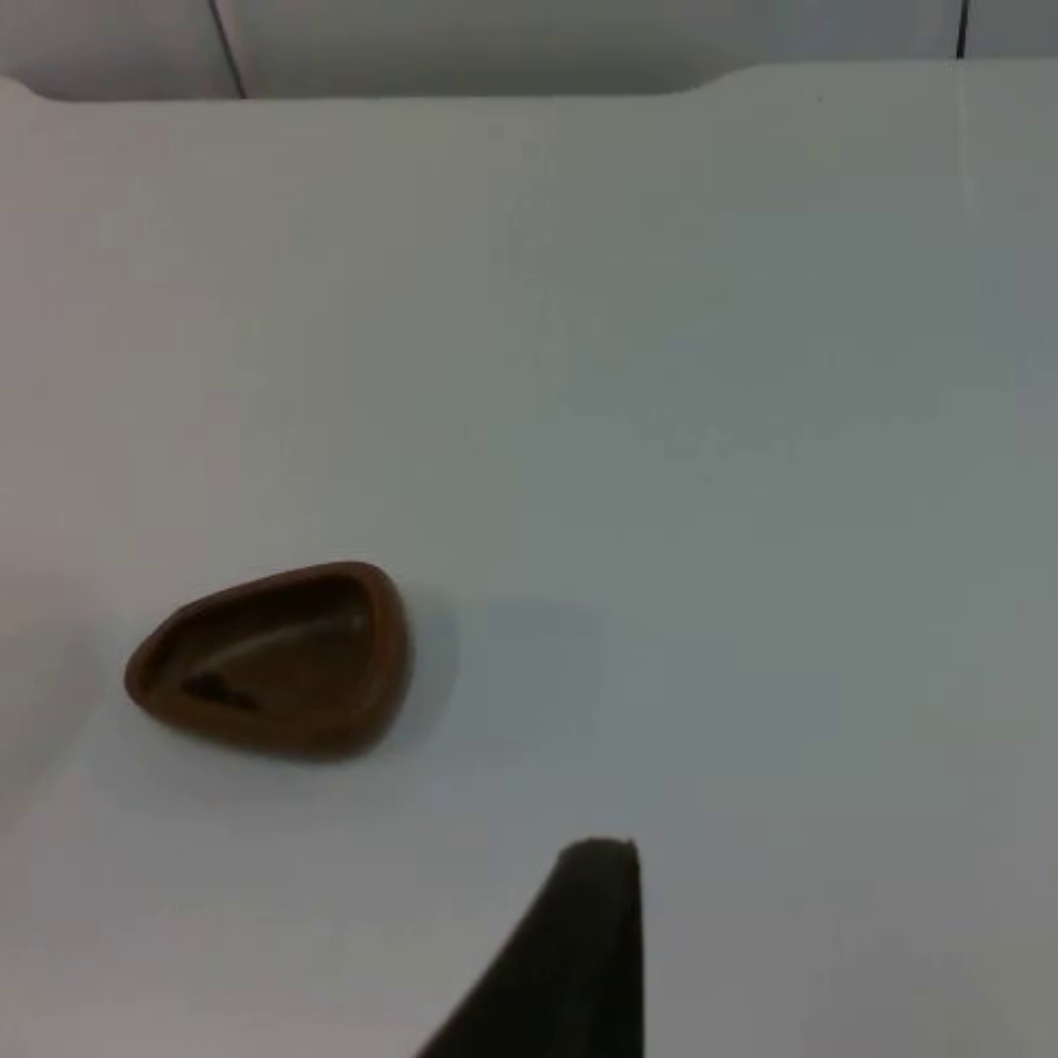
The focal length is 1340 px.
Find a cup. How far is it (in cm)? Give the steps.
Pixel: (272, 653)
Endpoints: (128, 661), (411, 661)
Apparent size = 411 − 128 = 283 px
Actual size ≈ 9.7 cm
Distance = focal length × actual size / apparent size = 1340 × 9.7 / 283 = 45.9 cm
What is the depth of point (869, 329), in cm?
58.1
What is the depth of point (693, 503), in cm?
52.1
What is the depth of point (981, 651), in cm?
46.7
